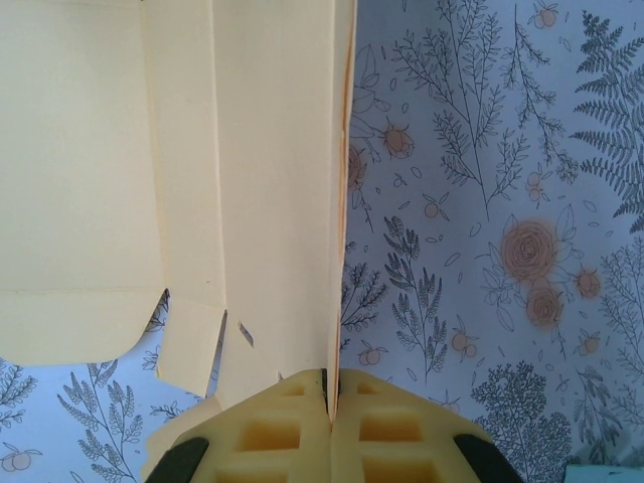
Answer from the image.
Query: What depth would a depth sensor at the camera report for the spot at column 471, row 125?
Result: 25 centimetres.
Query: What depth would a depth sensor at the camera report for the spot at column 435, row 434?
Result: 6 centimetres.
Query: What depth would a depth sensor at the camera report for the spot at column 548, row 205?
Result: 27 centimetres.
